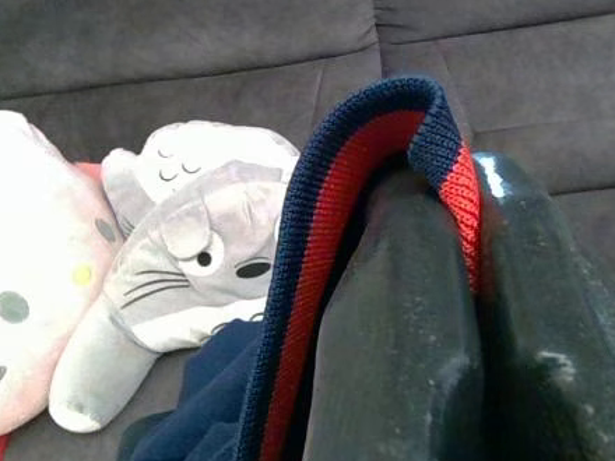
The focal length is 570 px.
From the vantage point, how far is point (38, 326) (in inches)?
29.49

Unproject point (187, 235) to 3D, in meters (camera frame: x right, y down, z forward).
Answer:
(-0.149, 0.005, 0.740)

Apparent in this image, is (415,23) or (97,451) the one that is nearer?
(97,451)

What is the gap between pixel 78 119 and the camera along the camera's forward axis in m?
1.121

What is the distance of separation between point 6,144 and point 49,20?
350 mm

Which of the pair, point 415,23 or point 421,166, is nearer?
point 421,166

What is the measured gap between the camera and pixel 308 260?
0.079 metres

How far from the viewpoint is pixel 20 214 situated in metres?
0.803

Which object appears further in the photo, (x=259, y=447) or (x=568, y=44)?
(x=568, y=44)

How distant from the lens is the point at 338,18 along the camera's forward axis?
99.5cm

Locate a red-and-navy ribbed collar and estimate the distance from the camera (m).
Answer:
(361, 206), 0.084 m

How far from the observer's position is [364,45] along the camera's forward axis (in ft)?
3.294

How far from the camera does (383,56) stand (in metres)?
1.010

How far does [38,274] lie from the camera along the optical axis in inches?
30.34

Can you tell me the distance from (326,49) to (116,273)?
526 millimetres

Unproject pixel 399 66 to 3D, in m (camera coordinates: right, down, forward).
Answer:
(0.164, -0.295, 0.992)

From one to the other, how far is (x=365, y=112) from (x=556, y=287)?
0.033m

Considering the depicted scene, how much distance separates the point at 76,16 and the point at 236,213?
624mm
